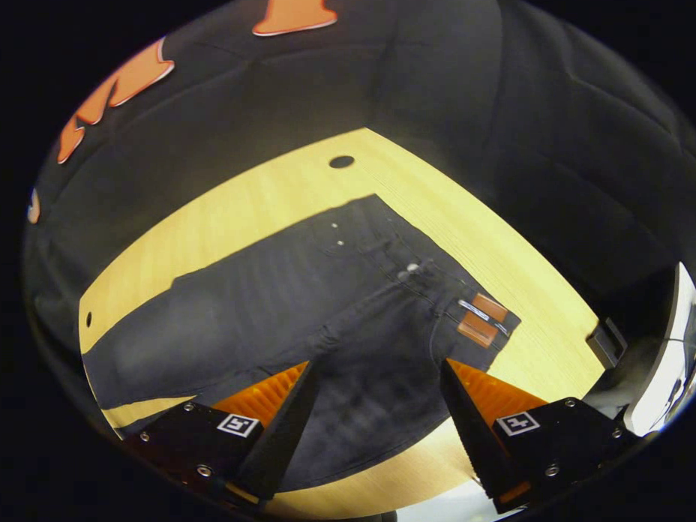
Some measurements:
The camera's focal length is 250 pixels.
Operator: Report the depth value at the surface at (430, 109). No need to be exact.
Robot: Estimated at 47 centimetres.
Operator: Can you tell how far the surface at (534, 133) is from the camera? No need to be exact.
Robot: Approximately 41 centimetres.
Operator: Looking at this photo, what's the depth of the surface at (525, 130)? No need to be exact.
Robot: Approximately 42 centimetres.
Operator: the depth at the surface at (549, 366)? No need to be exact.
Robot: Estimated at 18 centimetres.
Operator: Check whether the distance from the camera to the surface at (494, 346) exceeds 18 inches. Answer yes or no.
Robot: no
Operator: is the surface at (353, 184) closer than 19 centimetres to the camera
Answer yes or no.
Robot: no
